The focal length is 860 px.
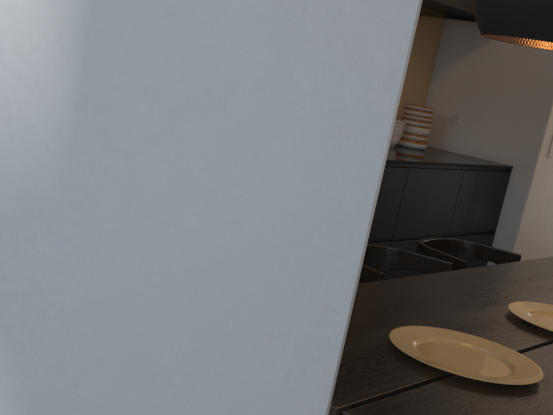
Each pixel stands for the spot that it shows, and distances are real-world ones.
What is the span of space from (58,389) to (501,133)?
5.68 m

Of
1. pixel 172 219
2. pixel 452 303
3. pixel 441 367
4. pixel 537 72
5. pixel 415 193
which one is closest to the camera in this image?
pixel 172 219

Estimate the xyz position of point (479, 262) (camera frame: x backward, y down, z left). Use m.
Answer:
(-5.64, 0.36, -1.29)

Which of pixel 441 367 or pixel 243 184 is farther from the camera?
pixel 441 367

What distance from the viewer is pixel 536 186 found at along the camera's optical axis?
5.63 m

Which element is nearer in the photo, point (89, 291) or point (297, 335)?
point (89, 291)

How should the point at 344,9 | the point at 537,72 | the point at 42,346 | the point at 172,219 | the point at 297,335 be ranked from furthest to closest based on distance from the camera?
the point at 537,72
the point at 297,335
the point at 344,9
the point at 172,219
the point at 42,346

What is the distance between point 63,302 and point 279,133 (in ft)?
0.27

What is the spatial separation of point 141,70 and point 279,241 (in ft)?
0.26

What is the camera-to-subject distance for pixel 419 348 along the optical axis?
6.82 ft

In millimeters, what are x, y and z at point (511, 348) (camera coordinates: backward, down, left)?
(-2246, 361, -598)

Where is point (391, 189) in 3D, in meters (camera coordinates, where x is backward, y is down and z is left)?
(-4.55, -0.09, -0.59)

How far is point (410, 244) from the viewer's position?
16.0 ft

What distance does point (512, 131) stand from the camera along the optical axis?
18.4ft

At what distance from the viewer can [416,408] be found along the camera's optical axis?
1689 millimetres

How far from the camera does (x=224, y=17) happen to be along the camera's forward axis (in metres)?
0.22

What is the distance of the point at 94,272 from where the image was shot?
204 millimetres

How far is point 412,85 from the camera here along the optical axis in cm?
580

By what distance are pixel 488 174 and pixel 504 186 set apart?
0.94 feet

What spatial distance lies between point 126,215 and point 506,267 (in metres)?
3.25

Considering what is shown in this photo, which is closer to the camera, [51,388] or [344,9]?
[51,388]

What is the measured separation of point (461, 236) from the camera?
533 centimetres

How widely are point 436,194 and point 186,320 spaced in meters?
4.81
